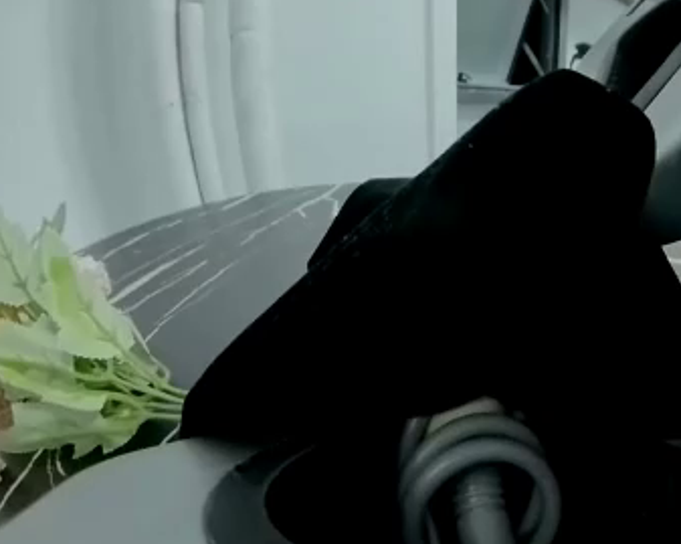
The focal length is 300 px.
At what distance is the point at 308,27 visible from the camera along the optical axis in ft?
2.336

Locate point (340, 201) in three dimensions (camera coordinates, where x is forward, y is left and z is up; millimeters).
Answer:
(417, 3, 94)

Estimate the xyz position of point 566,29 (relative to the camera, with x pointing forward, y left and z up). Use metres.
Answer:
(1.040, -1.094, 1.347)

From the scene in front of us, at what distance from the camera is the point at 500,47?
1.313m

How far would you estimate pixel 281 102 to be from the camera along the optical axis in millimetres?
751

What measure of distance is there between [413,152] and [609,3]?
202.9 centimetres

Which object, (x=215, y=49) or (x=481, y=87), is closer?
(x=215, y=49)

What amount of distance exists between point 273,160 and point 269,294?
1.750 ft

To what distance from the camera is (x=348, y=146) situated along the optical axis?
2.932 feet

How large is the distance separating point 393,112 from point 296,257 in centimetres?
80.9

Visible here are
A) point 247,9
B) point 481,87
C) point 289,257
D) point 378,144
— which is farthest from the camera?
point 481,87

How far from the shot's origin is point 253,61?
1.926ft

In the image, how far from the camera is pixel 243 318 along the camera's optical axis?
0.215m

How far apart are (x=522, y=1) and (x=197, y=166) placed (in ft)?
5.795

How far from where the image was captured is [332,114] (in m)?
0.837

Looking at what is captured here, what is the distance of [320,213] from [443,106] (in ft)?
2.689

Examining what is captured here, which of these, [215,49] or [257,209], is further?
[215,49]

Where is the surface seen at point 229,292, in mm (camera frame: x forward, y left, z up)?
(249, 86, -16)

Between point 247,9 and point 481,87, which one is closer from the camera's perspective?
point 247,9

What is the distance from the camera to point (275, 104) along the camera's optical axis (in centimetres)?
68.0

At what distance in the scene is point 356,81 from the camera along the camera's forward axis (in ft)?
2.684

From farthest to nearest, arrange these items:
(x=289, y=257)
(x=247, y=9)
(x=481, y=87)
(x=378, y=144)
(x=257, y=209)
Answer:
1. (x=481, y=87)
2. (x=378, y=144)
3. (x=247, y=9)
4. (x=257, y=209)
5. (x=289, y=257)

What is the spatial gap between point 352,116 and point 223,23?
0.429 metres
